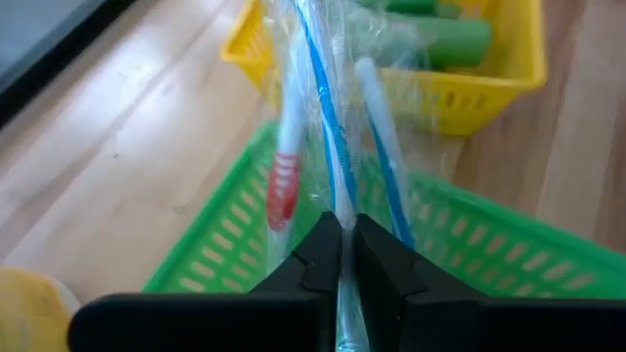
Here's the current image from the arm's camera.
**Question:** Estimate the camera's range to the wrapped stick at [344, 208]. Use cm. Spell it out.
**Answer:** ten centimetres

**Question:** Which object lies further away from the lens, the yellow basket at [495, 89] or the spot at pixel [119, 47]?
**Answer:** the spot at pixel [119, 47]

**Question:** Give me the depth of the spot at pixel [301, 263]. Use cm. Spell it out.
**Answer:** seven centimetres

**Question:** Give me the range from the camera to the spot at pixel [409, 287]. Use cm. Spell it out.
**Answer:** six centimetres

